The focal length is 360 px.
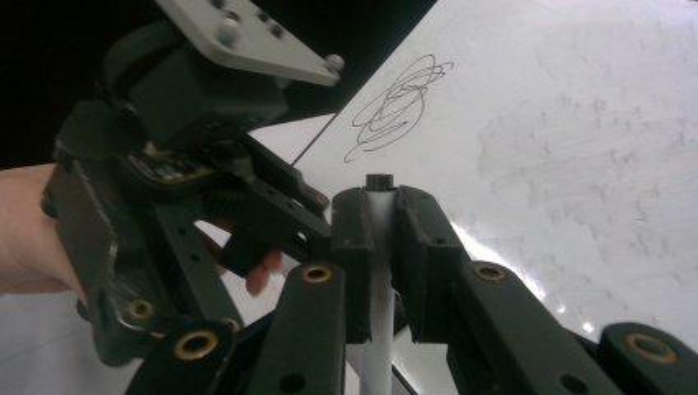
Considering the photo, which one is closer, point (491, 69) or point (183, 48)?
point (183, 48)

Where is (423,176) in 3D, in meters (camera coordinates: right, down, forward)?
(0.055, -0.015, 0.261)

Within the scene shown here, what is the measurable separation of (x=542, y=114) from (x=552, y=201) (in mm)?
64

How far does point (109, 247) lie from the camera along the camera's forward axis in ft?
0.337

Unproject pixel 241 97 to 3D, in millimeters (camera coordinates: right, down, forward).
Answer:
(-35, -33, 118)

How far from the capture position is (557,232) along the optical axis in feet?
0.664

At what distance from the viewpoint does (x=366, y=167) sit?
0.950 feet

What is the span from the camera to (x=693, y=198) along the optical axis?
17.9cm

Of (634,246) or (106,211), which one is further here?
(634,246)

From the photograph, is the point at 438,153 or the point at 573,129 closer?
the point at 573,129

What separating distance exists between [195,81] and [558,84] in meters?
0.234

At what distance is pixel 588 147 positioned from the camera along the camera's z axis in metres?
0.214

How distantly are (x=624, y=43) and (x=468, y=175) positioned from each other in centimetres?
13.0

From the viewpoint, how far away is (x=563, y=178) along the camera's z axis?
0.213 metres

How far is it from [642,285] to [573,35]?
0.577ft

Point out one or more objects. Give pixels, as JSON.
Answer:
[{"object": "white marker", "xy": [379, 216]}]

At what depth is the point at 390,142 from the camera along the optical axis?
0.948 feet

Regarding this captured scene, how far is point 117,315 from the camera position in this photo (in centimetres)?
9.5
